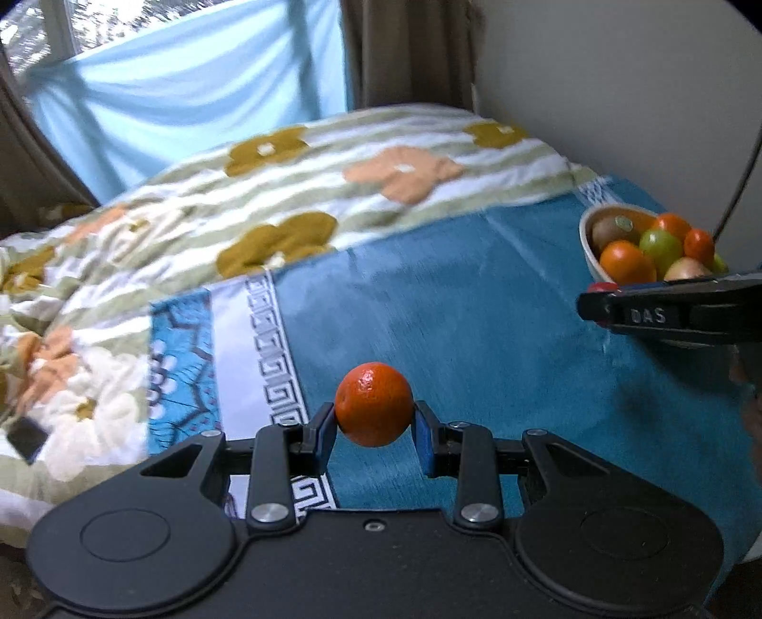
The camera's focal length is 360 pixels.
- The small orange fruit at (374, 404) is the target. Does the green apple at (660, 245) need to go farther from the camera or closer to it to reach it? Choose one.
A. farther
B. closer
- B
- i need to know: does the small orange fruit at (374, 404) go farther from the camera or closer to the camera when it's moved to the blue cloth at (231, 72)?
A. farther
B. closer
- A
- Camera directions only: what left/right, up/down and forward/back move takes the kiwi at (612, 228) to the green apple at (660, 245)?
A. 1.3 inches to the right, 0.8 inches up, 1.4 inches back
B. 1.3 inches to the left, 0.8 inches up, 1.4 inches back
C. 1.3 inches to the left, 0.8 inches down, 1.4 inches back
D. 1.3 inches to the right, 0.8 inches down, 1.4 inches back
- D
